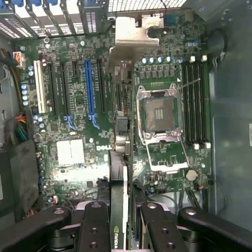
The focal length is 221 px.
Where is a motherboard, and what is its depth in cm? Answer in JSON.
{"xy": [71, 152], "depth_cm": 37.6}
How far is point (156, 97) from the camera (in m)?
0.378
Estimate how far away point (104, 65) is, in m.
0.372
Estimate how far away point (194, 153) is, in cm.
39.1
